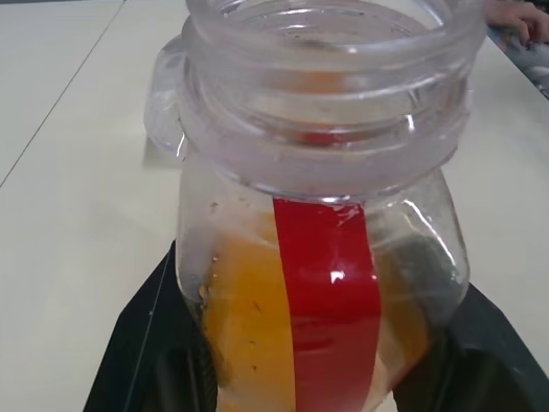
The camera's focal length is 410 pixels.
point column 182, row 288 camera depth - 69 millimeters
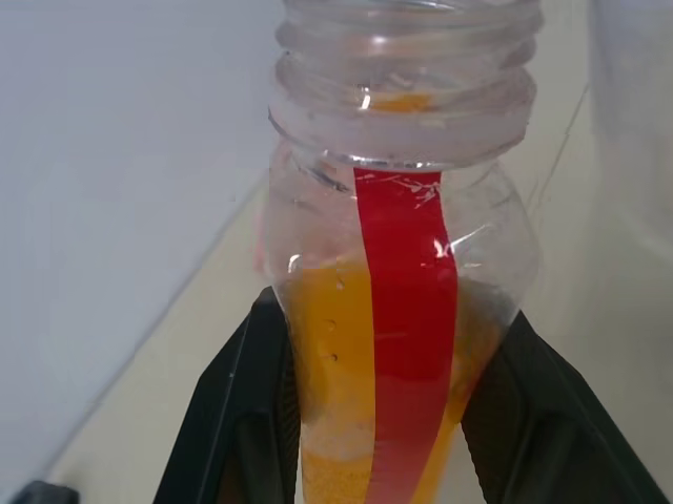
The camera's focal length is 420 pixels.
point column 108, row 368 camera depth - 466 millimeters
